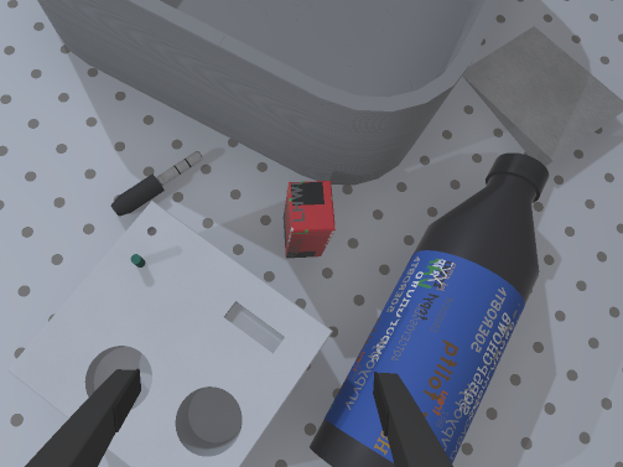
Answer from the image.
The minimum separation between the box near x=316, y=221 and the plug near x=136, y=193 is 6 cm.
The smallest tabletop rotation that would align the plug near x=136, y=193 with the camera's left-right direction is 38 deg.
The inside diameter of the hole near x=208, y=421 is 3 cm.
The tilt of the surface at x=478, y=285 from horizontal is 5 deg.
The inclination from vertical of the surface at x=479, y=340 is 73 deg.
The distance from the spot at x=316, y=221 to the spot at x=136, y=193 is 11 cm.
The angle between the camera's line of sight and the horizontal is 73 deg.
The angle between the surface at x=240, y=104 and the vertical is 0 deg.
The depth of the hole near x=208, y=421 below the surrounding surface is 4 cm.
